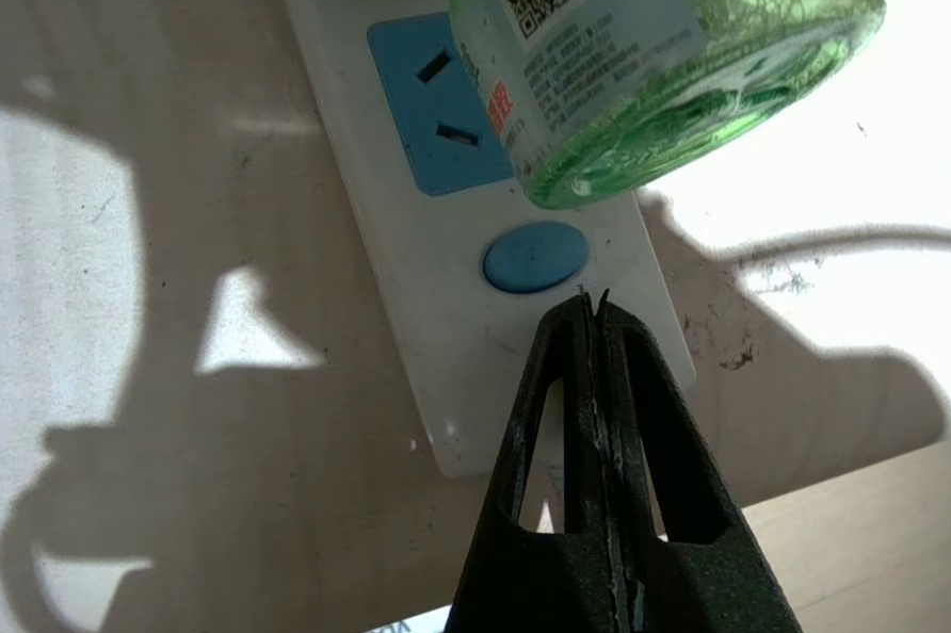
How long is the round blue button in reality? 2.5 centimeters
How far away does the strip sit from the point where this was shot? 14.2 centimeters
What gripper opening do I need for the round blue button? 1.5 centimeters
